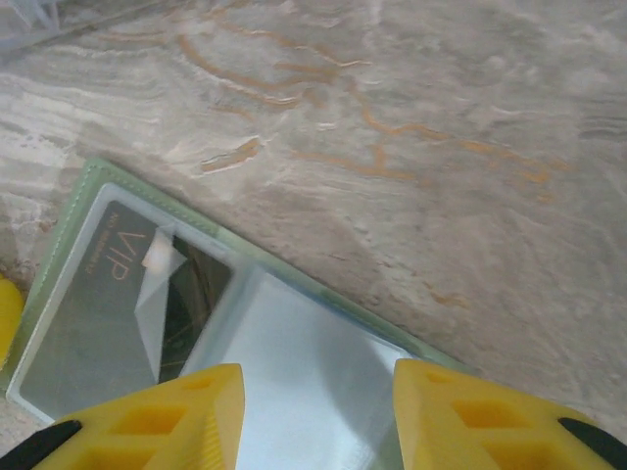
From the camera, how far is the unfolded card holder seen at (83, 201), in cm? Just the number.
15.1
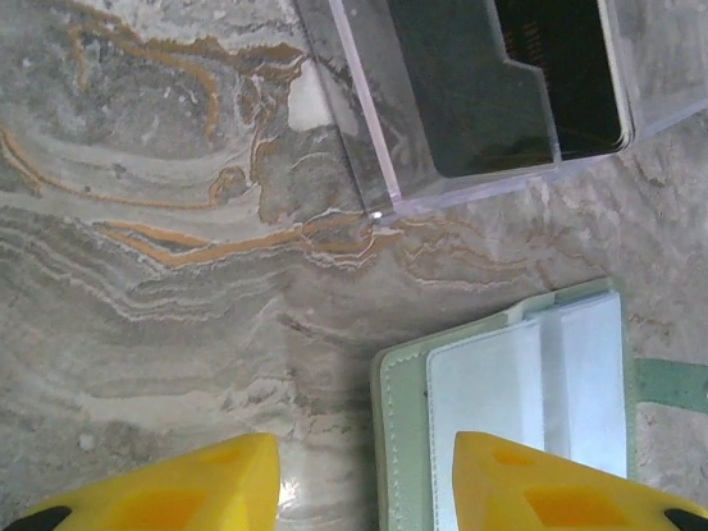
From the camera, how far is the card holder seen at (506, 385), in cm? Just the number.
15.3
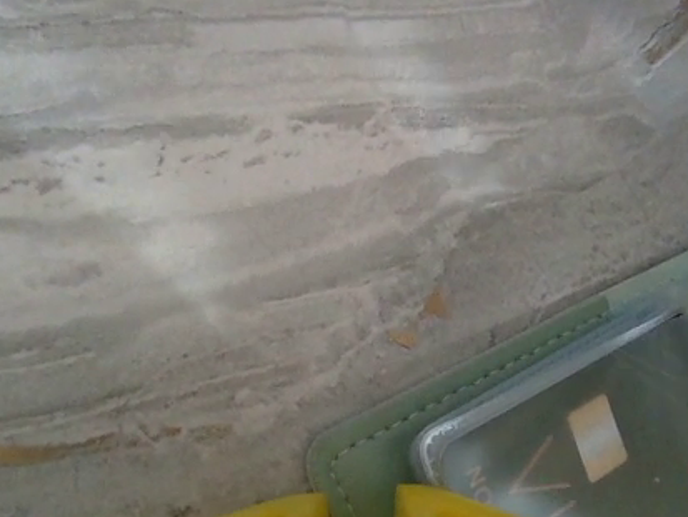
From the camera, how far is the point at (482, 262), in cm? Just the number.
10.7
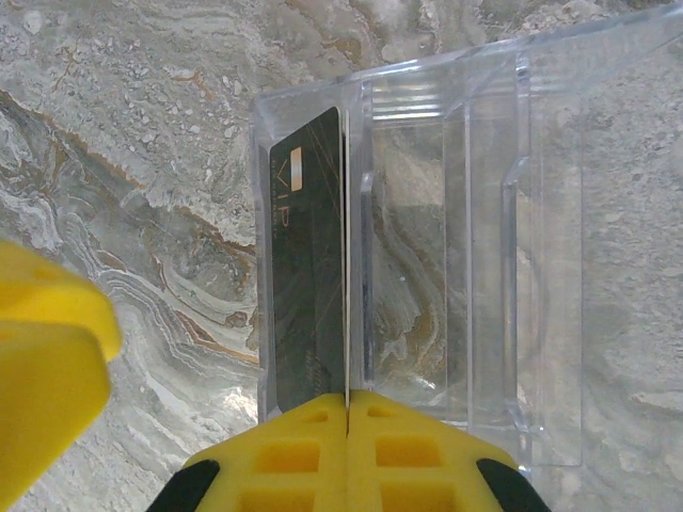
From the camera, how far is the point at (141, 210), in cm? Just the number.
17.5
